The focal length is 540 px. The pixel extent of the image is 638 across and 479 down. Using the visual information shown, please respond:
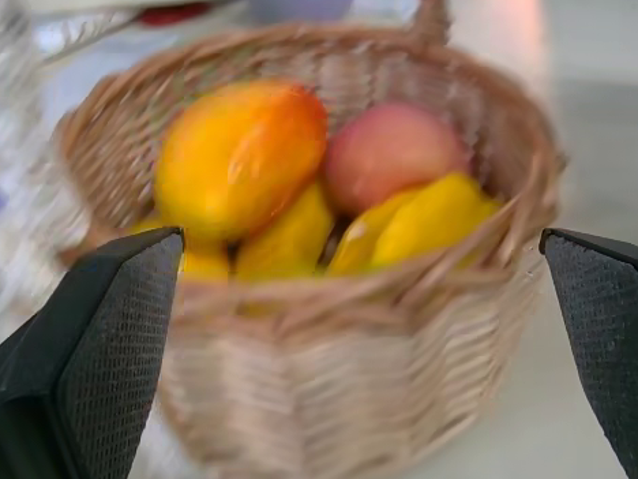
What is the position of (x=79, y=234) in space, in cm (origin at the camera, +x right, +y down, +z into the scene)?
(-6.8, -0.2, 15.3)

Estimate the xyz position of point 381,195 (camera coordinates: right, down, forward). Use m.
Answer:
(0.028, -0.020, 0.245)

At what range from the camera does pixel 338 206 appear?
261 mm

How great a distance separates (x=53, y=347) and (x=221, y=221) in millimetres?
155

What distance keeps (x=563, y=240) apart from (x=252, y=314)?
7.5 centimetres

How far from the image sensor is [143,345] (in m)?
0.084

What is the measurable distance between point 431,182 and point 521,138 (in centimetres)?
4.6

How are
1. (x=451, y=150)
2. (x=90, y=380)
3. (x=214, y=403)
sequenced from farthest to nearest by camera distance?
(x=451, y=150) > (x=214, y=403) > (x=90, y=380)

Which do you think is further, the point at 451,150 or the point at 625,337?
the point at 451,150

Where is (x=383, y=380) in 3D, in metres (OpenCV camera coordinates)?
(0.019, 0.041, 0.160)

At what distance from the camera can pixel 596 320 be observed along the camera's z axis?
0.288 feet

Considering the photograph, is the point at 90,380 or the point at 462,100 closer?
the point at 90,380

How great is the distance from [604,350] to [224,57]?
0.240 meters

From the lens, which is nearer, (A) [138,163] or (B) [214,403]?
(B) [214,403]

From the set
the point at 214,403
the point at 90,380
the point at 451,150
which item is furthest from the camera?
the point at 451,150

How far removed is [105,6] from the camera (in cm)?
59.9

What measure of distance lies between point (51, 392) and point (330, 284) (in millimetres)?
86

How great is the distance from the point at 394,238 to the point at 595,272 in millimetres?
109

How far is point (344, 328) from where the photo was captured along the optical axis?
0.141 metres

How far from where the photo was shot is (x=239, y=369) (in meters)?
0.148

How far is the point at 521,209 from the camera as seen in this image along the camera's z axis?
6.35 inches

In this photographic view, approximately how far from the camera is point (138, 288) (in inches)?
3.25

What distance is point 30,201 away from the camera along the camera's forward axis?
0.139 meters
